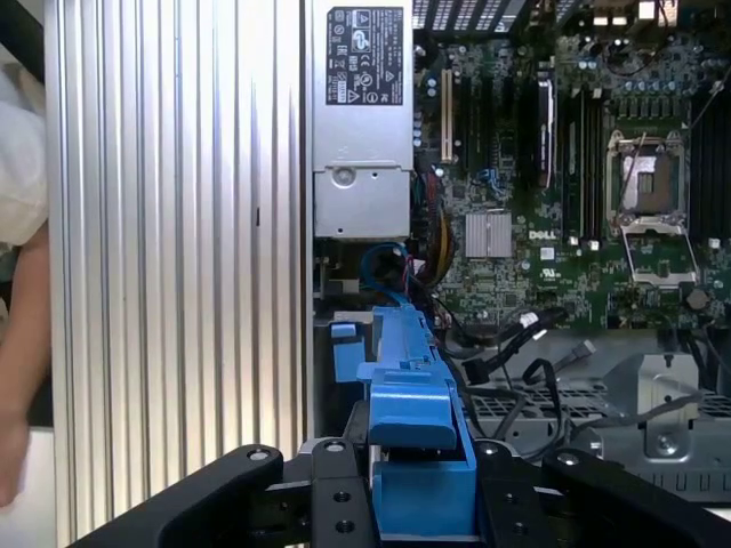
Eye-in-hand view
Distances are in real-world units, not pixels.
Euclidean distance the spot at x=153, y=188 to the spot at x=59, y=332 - 18 centimetres
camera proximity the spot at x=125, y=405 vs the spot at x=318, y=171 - the spot at x=318, y=171
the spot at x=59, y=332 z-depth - 47 centimetres
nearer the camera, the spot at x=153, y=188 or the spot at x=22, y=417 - the spot at x=153, y=188
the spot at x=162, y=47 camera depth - 46 centimetres
